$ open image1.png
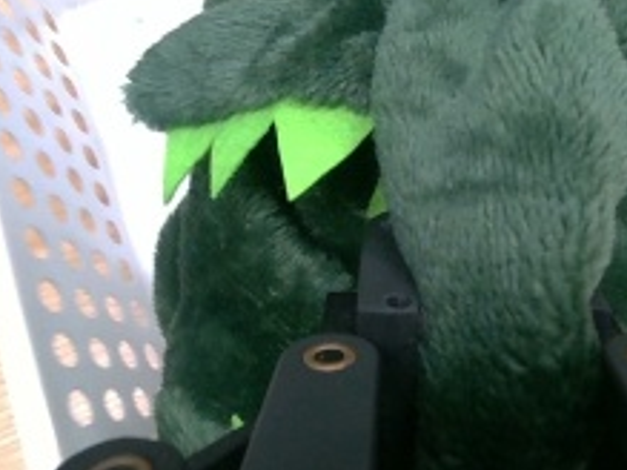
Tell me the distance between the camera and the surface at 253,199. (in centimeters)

10.6 cm

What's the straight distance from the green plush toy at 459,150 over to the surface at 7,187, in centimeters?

12.2 cm

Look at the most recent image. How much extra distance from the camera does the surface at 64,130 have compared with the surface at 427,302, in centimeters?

12.9 cm

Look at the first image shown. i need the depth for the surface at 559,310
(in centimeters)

7.1 cm

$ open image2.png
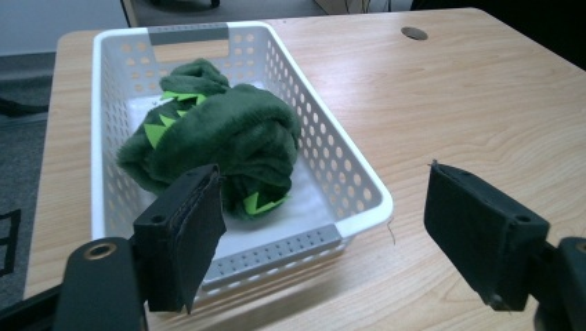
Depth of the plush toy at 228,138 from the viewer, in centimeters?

19.3 cm

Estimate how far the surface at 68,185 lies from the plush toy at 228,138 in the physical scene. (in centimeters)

16.8 cm

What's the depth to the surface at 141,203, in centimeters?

24.8 cm

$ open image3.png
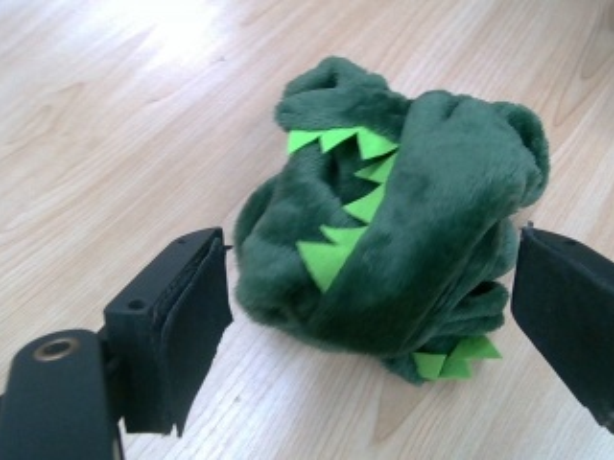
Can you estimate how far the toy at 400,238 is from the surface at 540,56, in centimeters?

24.4 cm

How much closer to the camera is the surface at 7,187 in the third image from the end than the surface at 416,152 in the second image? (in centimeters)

17.6 cm

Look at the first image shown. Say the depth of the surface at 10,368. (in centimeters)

14.1 cm

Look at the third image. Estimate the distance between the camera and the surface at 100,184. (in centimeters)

25.3 cm

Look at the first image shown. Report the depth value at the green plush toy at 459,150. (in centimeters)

7.7 cm

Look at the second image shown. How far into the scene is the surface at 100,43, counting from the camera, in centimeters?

26.7 cm

